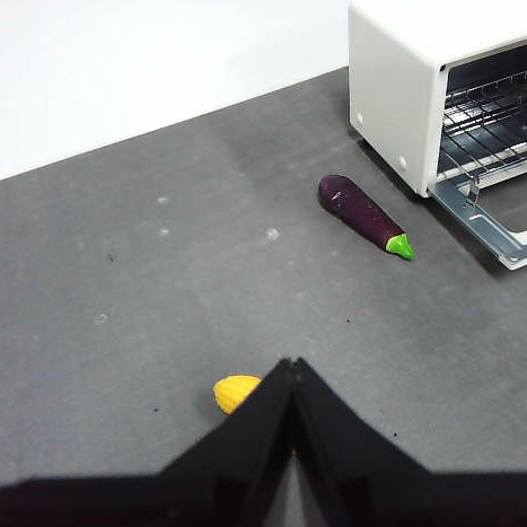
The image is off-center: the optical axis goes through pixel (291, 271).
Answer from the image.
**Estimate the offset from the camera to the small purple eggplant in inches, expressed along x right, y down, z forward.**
2.5, -3.7, 25.3

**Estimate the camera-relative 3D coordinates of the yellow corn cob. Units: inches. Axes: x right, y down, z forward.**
-2.2, 4.3, 18.6

